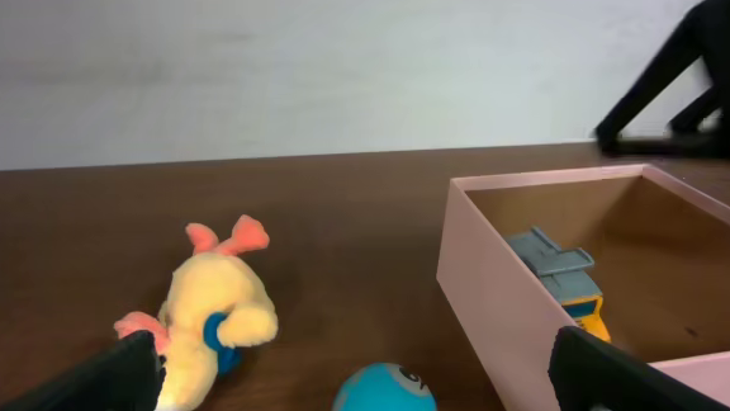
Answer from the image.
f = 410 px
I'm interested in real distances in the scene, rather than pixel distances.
The segment joining the spot at pixel (x=425, y=327) and the spot at pixel (x=409, y=137) has a length of thirty-eight centimetres.
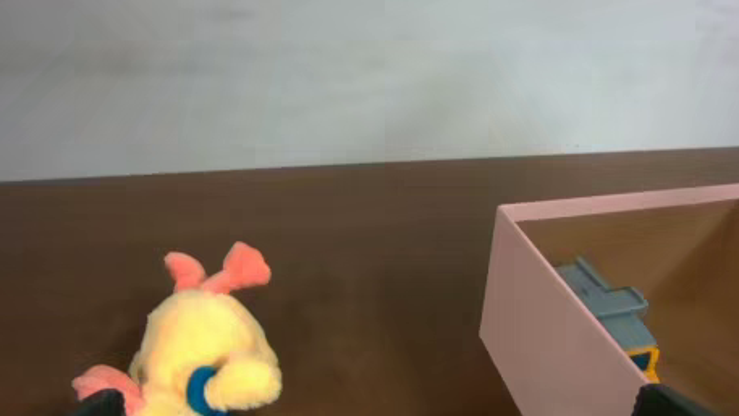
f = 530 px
The segment joining the spot at pixel (x=382, y=319) and the spot at pixel (x=351, y=93) has a length of thirty-one centimetres.
